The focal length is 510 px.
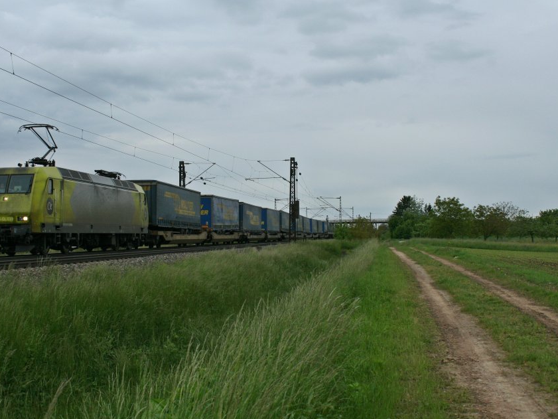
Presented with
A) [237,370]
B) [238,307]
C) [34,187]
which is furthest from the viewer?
[34,187]

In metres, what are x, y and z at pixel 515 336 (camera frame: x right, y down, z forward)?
(4.02, 2.16, 8.90)

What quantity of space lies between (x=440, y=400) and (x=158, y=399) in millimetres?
3257

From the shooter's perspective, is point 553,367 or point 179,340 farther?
point 179,340

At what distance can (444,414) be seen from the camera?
17.3 ft

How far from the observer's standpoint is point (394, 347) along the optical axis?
8.20 meters

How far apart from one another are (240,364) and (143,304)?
6132mm

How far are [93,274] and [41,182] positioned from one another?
8506 mm

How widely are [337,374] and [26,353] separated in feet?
13.9

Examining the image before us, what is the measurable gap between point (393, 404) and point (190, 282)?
8.13 metres

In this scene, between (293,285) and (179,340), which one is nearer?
(179,340)

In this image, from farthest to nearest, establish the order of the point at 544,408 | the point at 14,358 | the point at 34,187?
the point at 34,187 → the point at 14,358 → the point at 544,408

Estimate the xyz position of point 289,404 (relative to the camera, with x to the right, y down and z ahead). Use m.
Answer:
(0.08, 1.58, 4.16)

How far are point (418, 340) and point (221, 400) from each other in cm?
596

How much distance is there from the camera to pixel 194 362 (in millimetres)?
4358

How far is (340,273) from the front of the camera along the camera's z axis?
730 inches

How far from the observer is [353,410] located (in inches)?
210

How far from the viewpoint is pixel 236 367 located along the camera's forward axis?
177 inches

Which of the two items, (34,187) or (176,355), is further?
(34,187)

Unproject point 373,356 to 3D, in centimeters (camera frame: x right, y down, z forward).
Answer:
(137, 213, 748)

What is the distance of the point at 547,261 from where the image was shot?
32073mm

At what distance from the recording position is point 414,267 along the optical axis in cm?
2946

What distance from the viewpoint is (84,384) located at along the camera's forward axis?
7.46 metres
